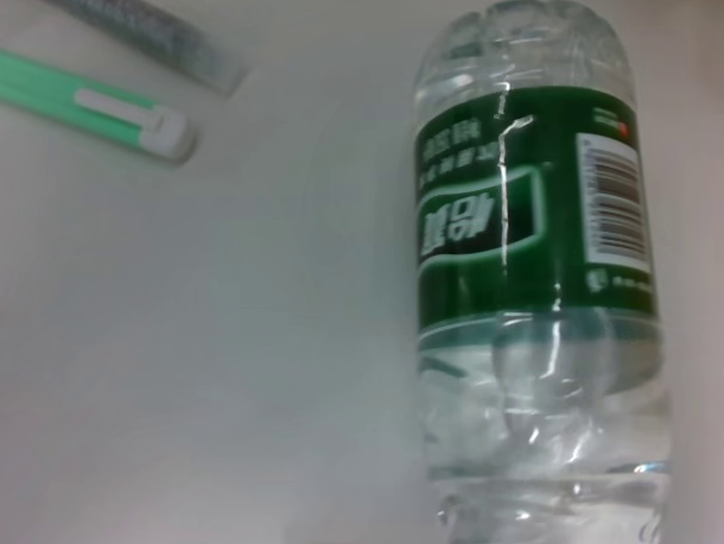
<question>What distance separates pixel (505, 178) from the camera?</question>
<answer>About 0.168 m</answer>
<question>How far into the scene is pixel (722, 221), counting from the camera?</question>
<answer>About 0.223 m</answer>
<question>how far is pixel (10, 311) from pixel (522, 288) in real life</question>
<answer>About 0.161 m</answer>
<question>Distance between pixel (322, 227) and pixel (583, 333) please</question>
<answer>About 0.099 m</answer>
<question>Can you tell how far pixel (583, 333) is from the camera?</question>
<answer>About 0.157 m</answer>
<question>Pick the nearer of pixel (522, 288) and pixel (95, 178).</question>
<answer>Pixel (522, 288)</answer>
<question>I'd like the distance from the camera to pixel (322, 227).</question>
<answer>About 0.231 m</answer>
